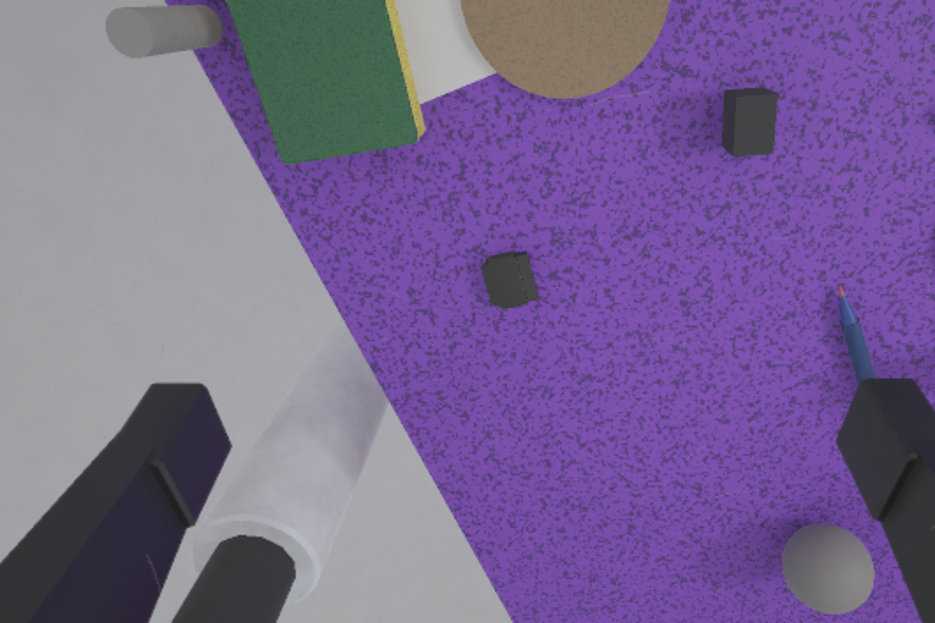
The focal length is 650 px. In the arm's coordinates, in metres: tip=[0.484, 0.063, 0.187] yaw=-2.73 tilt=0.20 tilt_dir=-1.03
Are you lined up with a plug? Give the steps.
Plug: at (509, 280)
Where the gripper would land: (546, 119)
Offset right in the picture ≈ -0.022 m
Offset up in the picture ≈ -0.088 m
Picture right, in the arm's axes = (cos(yaw), sin(yaw)) = (cos(-2.73), sin(-2.73)) = (-0.916, -0.400)
Picture up, in the arm's axes = (-sin(yaw), cos(yaw)) = (0.400, -0.916)
Move = offset right × picture right + offset up × picture up = -0.022 × (-0.916, -0.400) + (-0.088) × (0.400, -0.916) = (-0.015, 0.089) m
Target = tip + move = (0.484, 0.063) + (-0.015, 0.089) = (0.469, 0.152) m
Distance to move = √((-0.015)² + 0.089²) = 0.090 m
Lined up (within 0.02 m)? 0.090 ≥ 0.02, so no
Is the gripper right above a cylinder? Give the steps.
Cylinder: at (162, 29)
Where the gripper would land: (546, 119)
Offset right in the picture ≈ -0.159 m
Offset up in the picture ≈ 0.045 m
Picture right, in the arm's axes = (cos(yaw), sin(yaw)) = (cos(-2.73), sin(-2.73)) = (-0.916, -0.400)
Picture up, in the arm's axes = (-sin(yaw), cos(yaw)) = (0.400, -0.916)
Move = offset right × picture right + offset up × picture up = -0.159 × (-0.916, -0.400) + 0.045 × (0.400, -0.916) = (0.164, 0.022) m
Target = tip + move = (0.484, 0.063) + (0.164, 0.022) = (0.648, 0.085) m
Distance to move = √(0.164² + 0.022²) = 0.165 m
Lined up (within 0.02 m)? 0.165 ≥ 0.02, so no
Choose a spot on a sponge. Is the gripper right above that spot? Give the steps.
Sponge: at (330, 74)
Where the gripper would land: (546, 119)
Offset right in the picture ≈ -0.101 m
Offset up in the picture ≈ 0.024 m
Picture right, in the arm's axes = (cos(yaw), sin(yaw)) = (cos(-2.73), sin(-2.73)) = (-0.916, -0.400)
Picture up, in the arm's axes = (-sin(yaw), cos(yaw)) = (0.400, -0.916)
Move = offset right × picture right + offset up × picture up = -0.101 × (-0.916, -0.400) + 0.024 × (0.400, -0.916) = (0.102, 0.018) m
Target = tip + move = (0.484, 0.063) + (0.102, 0.018) = (0.586, 0.081) m
Distance to move = √(0.102² + 0.018²) = 0.104 m
Lined up (within 0.02 m)? 0.104 ≥ 0.02, so no
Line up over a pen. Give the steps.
Pen: at (854, 340)
Where the gripper would land: (546, 119)
Offset right in the picture ≈ 0.179 m
Offset up in the picture ≈ -0.124 m
Picture right, in the arm's axes = (cos(yaw), sin(yaw)) = (cos(-2.73), sin(-2.73)) = (-0.916, -0.400)
Picture up, in the arm's axes = (-sin(yaw), cos(yaw)) = (0.400, -0.916)
Move = offset right × picture right + offset up × picture up = 0.179 × (-0.916, -0.400) + (-0.124) × (0.400, -0.916) = (-0.214, 0.042) m
Target = tip + move = (0.484, 0.063) + (-0.214, 0.042) = (0.270, 0.105) m
Distance to move = √((-0.214)² + 0.042²) = 0.218 m
Already lined up (within 0.02 m)? 0.218 ≥ 0.02, so no
